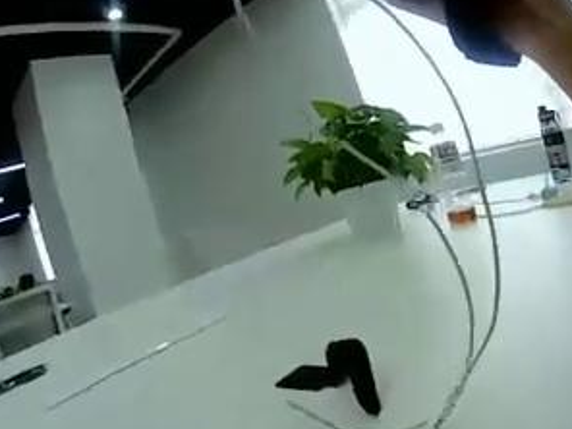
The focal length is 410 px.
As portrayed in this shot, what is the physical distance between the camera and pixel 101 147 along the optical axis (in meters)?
2.628

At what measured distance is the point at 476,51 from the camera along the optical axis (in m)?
0.223

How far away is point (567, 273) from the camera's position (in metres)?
0.336

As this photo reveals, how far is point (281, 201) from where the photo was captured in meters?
2.846

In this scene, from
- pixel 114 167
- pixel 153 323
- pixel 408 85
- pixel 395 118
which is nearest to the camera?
pixel 153 323

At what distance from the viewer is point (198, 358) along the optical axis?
0.407 metres

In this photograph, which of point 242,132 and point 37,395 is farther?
point 242,132

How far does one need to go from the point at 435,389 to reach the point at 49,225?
287.9 centimetres

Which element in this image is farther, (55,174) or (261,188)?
(261,188)

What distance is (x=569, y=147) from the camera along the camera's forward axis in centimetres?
171.9

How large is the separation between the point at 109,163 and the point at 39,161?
515mm

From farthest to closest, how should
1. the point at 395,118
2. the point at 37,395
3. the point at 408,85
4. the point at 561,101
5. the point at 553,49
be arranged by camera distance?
the point at 408,85 > the point at 561,101 > the point at 395,118 > the point at 37,395 > the point at 553,49

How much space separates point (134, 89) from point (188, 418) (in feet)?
12.643

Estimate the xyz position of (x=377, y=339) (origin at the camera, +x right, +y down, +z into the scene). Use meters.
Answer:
(0.079, 0.103, 0.327)

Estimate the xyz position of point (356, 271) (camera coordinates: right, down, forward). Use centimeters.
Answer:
(11.3, 8.9, 64.3)

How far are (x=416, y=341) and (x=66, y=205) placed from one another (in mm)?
2551

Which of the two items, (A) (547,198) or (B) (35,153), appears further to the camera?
(B) (35,153)

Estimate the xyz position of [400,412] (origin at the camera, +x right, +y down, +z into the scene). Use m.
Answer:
(0.067, 0.108, 0.203)

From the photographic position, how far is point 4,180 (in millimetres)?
4170

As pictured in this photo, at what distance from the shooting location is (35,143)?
2.473m

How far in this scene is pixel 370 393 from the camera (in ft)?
0.705

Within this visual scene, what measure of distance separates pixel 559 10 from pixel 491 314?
0.242 meters

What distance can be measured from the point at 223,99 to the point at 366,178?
7.724 ft
